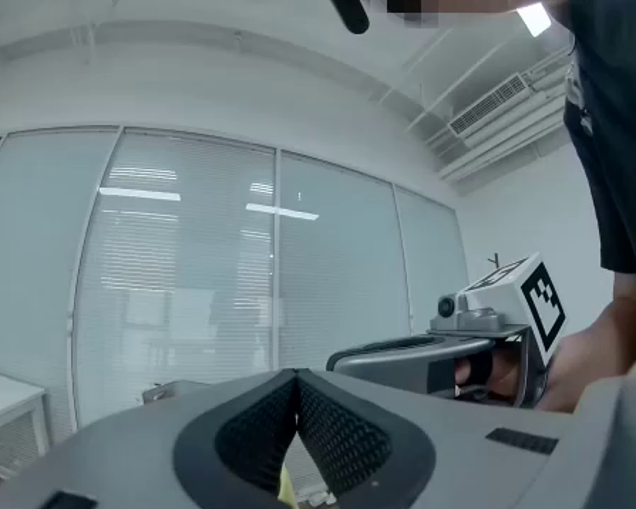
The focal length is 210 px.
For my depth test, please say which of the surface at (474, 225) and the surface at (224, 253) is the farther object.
The surface at (474, 225).
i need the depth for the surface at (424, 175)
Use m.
2.32m.
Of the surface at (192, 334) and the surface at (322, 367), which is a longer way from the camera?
The surface at (322, 367).
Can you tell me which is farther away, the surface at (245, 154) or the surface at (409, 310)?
The surface at (409, 310).
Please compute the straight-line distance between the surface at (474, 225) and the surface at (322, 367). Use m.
2.51m.
